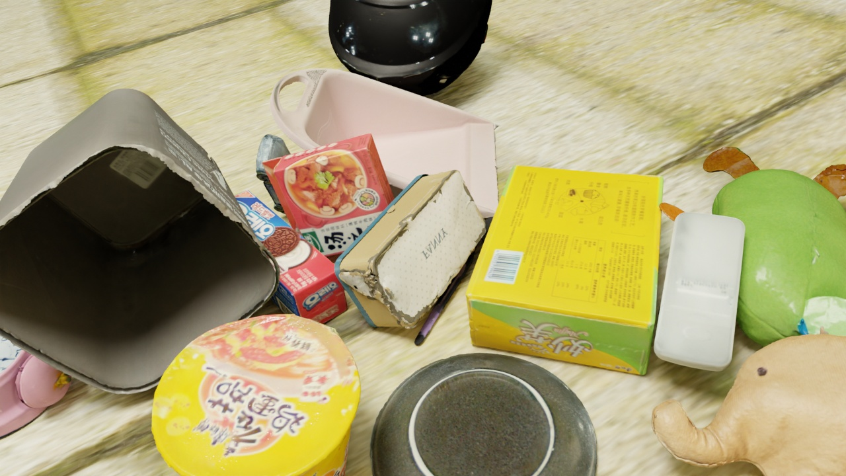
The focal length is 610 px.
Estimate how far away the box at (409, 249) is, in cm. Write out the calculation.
Edge pixels: (470, 195), (360, 311)
Actual size ≈ 16.1 cm
Size in pixels = √((470 − 360)² + (311 − 195)²) = 160 px
Distance = focal length × actual size ÷ size in pixels = 610 × 16.1 ÷ 160 = 61.4 cm
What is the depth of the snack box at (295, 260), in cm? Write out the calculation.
Edge pixels: (253, 194), (302, 317)
Actual size ≈ 14.3 cm
Size in pixels = √((302 − 253)² + (317 − 194)²) = 132 px
Distance = focal length × actual size ÷ size in pixels = 610 × 14.3 ÷ 132 = 66.1 cm
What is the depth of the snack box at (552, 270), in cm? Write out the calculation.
Edge pixels: (564, 169), (564, 361)
Actual size ≈ 18.5 cm
Size in pixels = 361 − 169 = 192 px
Distance = focal length × actual size ÷ size in pixels = 610 × 18.5 ÷ 192 = 58.8 cm
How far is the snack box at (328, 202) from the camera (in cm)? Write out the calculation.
Edge pixels: (304, 150), (341, 253)
Actual size ≈ 11.6 cm
Size in pixels = √((341 − 304)² + (253 − 150)²) = 109 px
Distance = focal length × actual size ÷ size in pixels = 610 × 11.6 ÷ 109 = 64.9 cm
